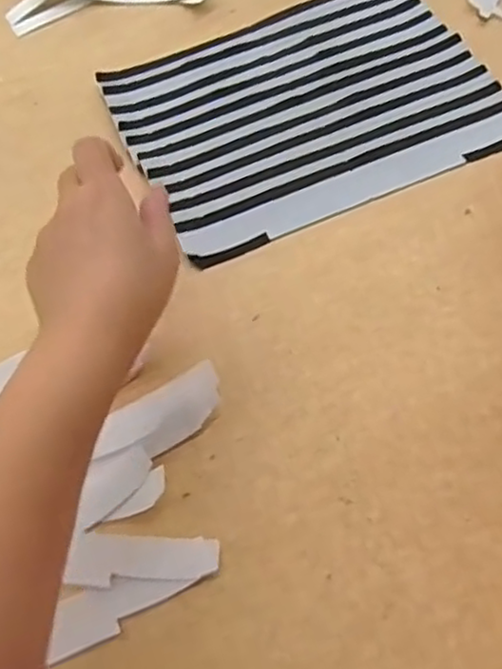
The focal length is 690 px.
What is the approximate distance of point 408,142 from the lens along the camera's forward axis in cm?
49.8

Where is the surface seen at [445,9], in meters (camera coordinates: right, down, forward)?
(0.149, -0.250, 0.542)

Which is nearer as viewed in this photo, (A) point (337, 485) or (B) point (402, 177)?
(A) point (337, 485)

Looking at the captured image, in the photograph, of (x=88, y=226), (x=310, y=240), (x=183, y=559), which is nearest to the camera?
(x=88, y=226)

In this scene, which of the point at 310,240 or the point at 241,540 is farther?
the point at 310,240

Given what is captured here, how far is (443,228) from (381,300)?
69mm

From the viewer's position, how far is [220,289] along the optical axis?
44.4cm

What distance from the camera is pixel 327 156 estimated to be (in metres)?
0.492

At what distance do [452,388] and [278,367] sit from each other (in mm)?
102

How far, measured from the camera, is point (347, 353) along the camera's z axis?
1.404 feet

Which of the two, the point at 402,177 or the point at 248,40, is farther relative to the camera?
the point at 248,40

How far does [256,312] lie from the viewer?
1.433ft

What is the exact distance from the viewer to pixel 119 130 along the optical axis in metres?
0.485

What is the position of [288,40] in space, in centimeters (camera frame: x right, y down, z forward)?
(2.8, -22.2, 52.5)

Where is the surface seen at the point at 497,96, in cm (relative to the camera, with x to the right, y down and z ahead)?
(17.6, -17.1, 51.0)

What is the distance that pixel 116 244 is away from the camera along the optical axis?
1.077ft

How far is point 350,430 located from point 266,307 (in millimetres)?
93

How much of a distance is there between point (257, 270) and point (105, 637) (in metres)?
0.233

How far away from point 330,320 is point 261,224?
0.082 meters

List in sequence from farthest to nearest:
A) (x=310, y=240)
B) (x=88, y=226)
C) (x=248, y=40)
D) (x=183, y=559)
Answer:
(x=248, y=40) → (x=310, y=240) → (x=183, y=559) → (x=88, y=226)

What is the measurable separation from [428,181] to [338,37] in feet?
0.466

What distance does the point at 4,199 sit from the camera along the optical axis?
46.7cm

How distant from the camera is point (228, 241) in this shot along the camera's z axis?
458mm
